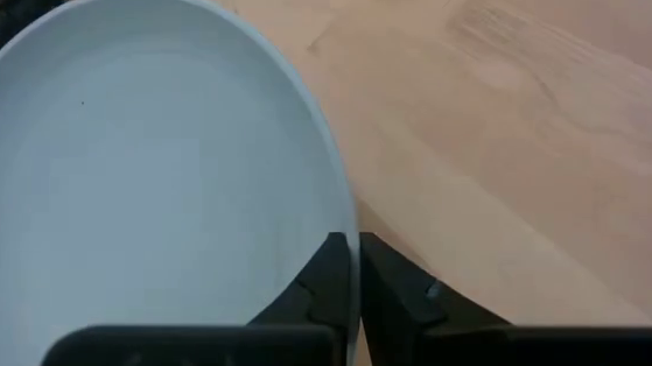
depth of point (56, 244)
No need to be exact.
Around 16 centimetres
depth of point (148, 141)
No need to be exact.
Around 15 centimetres
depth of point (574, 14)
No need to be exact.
Around 20 centimetres
